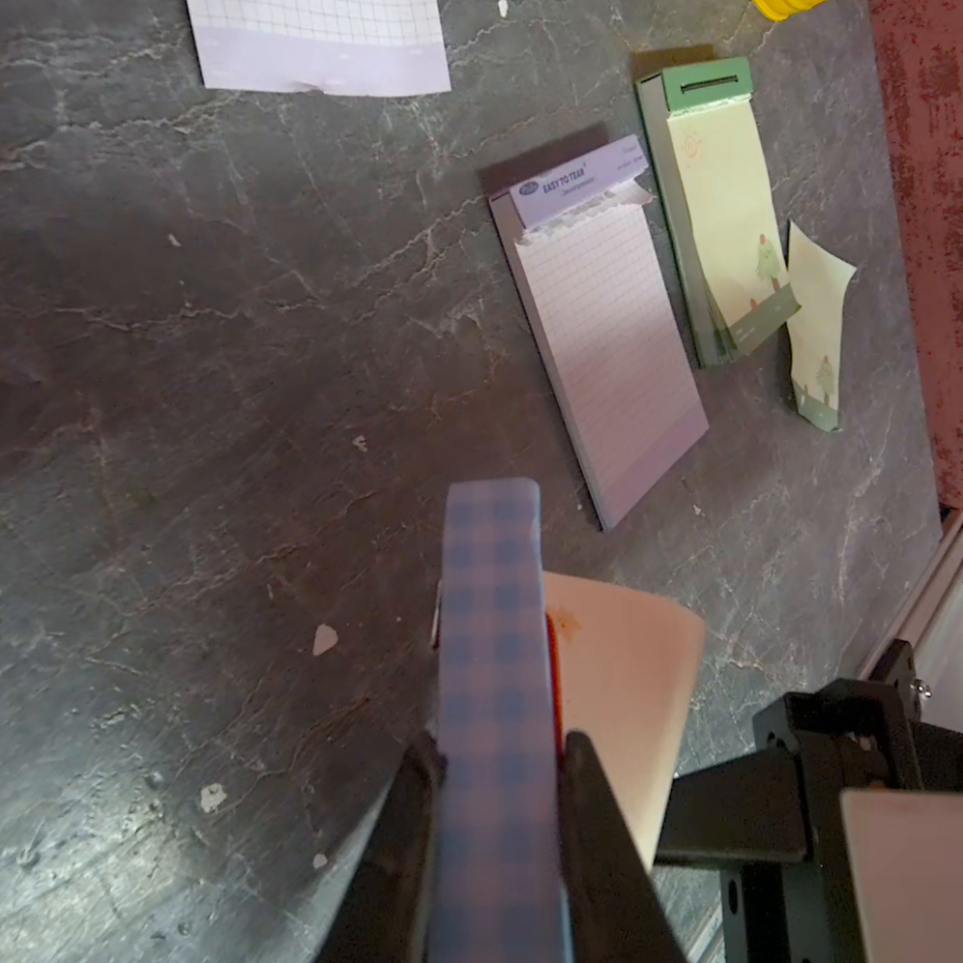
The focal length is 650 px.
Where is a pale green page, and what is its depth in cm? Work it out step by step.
Pixel: (823, 274)
Endpoints: (815, 424), (822, 248)
Span in pixels = √((822 - 815)² + (424 - 248)²) = 176 px
True span ≈ 12.0 cm
Distance from the camera = focal length · true span / span in pixels = 650 · 12.0 / 176 = 44.3 cm
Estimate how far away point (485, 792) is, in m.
0.083
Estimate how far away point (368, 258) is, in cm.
22.5
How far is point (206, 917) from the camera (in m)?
0.181
